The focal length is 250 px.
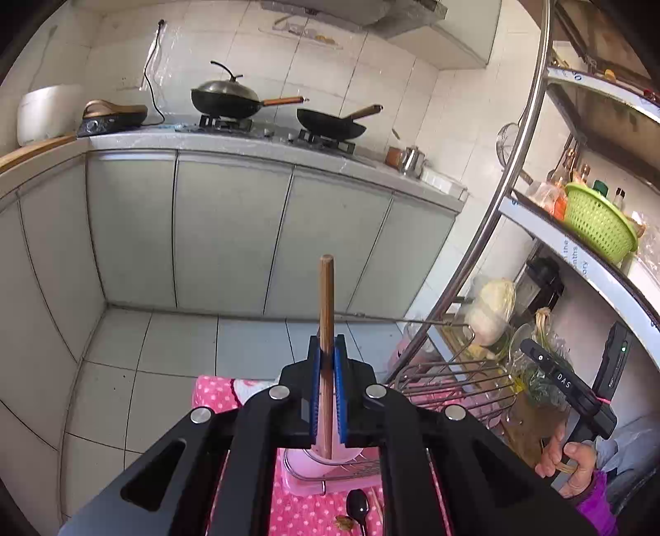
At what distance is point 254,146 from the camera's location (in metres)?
0.690

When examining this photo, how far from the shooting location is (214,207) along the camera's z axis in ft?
2.551

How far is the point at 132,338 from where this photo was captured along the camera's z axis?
82.0 centimetres

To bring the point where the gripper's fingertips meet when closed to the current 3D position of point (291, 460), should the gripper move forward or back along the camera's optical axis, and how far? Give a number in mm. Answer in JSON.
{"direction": "forward", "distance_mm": 106}

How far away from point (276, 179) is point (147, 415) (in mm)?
928

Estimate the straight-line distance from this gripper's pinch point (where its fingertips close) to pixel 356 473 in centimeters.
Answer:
27.3

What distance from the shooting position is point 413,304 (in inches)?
52.65

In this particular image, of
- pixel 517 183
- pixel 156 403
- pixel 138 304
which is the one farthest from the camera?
pixel 138 304

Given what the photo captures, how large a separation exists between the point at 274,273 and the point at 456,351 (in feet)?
2.378

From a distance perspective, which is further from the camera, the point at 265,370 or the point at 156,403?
the point at 265,370

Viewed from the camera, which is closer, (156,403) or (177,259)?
(156,403)

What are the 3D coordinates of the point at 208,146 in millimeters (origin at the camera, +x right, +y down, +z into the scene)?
(-369, -410, 644)

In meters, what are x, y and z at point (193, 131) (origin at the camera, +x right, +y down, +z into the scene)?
(-0.444, -0.489, 0.652)

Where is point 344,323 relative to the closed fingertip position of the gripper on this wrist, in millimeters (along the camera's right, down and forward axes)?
(87, 201, 1207)

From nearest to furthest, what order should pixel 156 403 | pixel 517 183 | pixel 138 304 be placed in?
pixel 517 183
pixel 156 403
pixel 138 304

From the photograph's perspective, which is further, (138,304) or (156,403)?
(138,304)

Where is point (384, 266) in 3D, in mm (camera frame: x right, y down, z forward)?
(258, -57, 1139)

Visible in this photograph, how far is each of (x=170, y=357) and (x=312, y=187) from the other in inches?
33.40

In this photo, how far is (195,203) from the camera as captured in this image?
0.746 meters

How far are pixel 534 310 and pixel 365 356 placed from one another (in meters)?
0.818

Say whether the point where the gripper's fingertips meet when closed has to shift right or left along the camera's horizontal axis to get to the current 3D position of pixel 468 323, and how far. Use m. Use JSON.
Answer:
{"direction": "right", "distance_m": 0.345}

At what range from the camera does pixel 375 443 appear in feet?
0.219

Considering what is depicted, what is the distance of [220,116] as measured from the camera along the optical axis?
0.799m

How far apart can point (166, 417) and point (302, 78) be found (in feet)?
5.252

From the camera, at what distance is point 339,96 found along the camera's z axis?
3.634 ft

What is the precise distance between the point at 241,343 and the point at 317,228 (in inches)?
22.86

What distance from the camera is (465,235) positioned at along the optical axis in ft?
3.359
